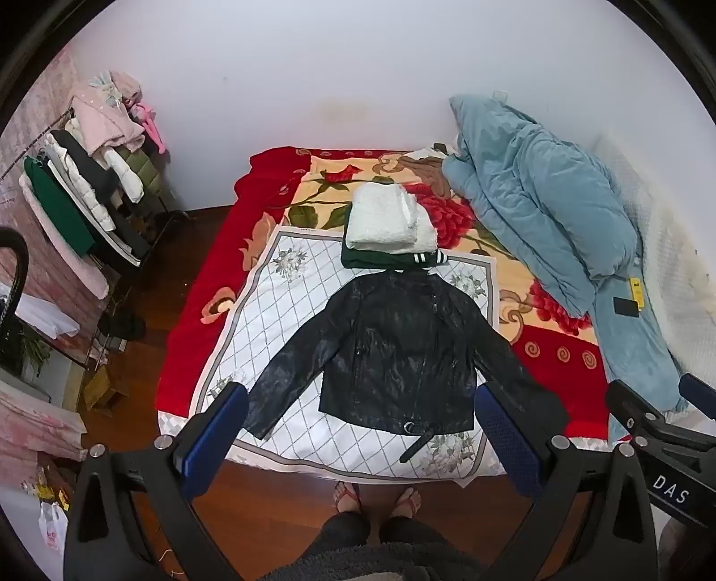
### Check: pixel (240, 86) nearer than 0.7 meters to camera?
No.

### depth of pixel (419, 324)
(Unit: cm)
82.5 centimeters.

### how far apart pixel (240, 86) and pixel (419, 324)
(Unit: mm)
1532 millimeters.

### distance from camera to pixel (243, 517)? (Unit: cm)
84.7 centimeters.

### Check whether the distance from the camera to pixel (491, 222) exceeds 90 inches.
No.

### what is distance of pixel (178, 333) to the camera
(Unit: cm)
81.8 centimeters.

